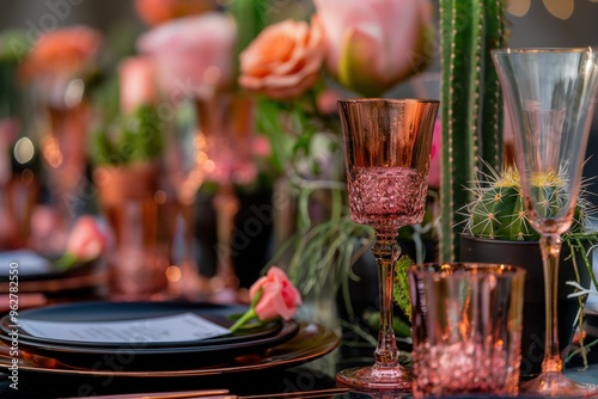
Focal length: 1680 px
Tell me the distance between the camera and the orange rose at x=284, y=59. I'd say 1455 millimeters.
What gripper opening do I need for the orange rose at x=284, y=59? I'd put it at 63 millimeters.
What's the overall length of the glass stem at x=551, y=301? Somewhere around 84 millimeters.
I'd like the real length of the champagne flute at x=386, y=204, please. 189 millimeters.
